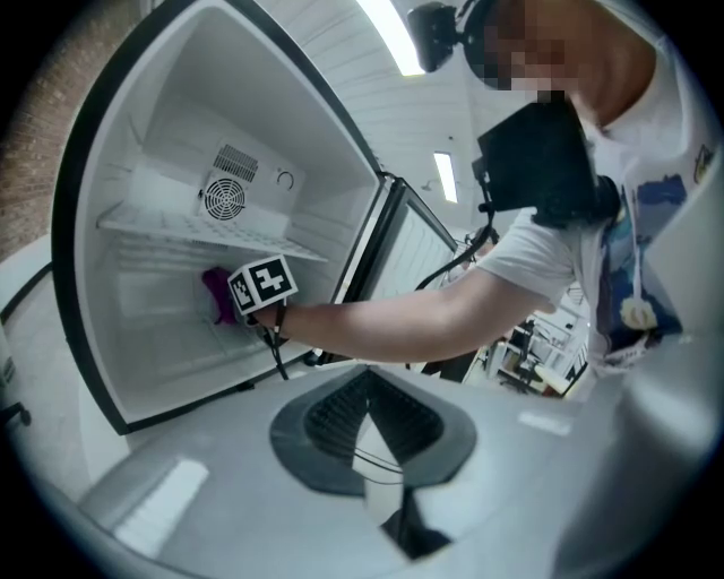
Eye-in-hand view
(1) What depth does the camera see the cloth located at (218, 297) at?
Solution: 28.6 centimeters.
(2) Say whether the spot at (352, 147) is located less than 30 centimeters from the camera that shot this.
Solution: Yes.
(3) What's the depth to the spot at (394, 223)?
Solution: 30.3 centimeters.
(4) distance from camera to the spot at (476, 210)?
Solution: 276.3 centimeters.
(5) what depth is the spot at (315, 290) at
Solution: 35.3 centimeters.
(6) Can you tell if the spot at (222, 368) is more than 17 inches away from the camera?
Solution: No.
